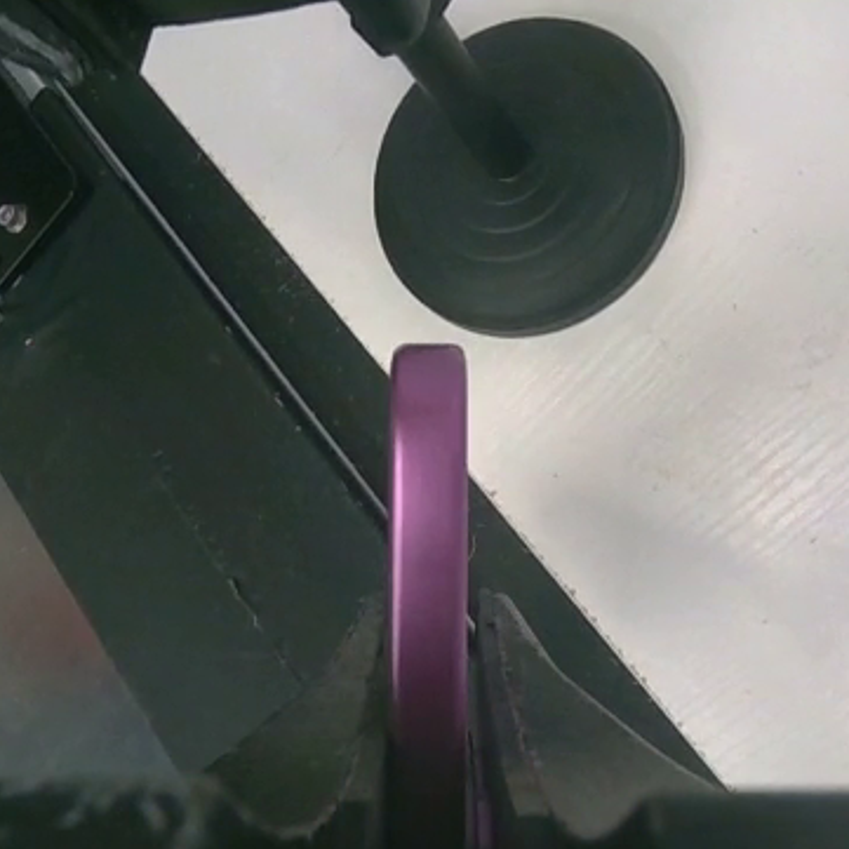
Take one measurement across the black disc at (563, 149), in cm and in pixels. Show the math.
Actual size ≈ 11.0 cm
Edges: (411, 288), (653, 68)
Size in the image = √((653 − 411)² + (288 − 68)²) = 327 px
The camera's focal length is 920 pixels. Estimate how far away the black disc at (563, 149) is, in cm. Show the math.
Distance = focal length × actual size / size in the image = 920 × 11.0 / 327 = 30.9 cm
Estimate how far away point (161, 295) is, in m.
0.39
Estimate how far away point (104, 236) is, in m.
0.40
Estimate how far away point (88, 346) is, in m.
0.39
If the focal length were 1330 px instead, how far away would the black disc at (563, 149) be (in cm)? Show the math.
Distance = focal length × actual size / size in the image = 1330 × 11.0 / 327 = 44.7 cm
